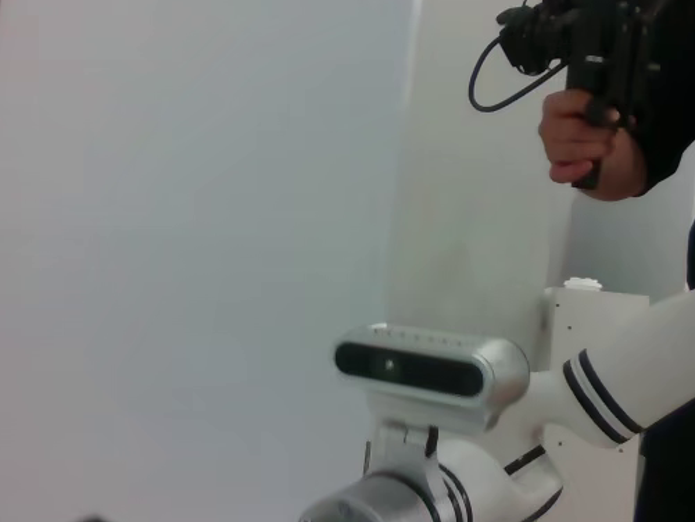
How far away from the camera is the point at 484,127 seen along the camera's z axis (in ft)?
6.222

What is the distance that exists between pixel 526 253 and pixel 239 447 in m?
1.226

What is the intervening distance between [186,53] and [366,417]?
1.244ft

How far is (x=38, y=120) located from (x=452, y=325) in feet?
3.980

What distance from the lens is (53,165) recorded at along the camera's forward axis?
0.795 metres

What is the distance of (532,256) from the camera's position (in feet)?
6.129

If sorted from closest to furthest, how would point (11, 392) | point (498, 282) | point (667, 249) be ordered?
point (11, 392), point (498, 282), point (667, 249)

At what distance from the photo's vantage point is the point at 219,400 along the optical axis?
766 mm

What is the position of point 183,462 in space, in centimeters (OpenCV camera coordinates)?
(-14.7, 18.2, 76.3)

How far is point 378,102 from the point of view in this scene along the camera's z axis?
2.595 feet

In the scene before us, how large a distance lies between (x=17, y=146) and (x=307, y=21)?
297 mm

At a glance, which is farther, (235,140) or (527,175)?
(527,175)

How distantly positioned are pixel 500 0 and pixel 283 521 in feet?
4.877

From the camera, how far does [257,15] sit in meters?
0.802

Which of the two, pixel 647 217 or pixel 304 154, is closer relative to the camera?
pixel 304 154

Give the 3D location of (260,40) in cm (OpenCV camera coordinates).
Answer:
(-8.2, -20.8, 79.9)

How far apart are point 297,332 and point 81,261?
0.212 meters

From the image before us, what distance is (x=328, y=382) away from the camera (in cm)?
76.4

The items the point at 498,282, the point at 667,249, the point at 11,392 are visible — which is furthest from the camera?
the point at 667,249

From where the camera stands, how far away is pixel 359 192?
78.2 centimetres

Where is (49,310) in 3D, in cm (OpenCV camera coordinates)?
(-27.5, 4.6, 78.2)

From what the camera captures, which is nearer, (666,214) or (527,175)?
(527,175)

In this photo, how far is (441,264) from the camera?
1.868 m
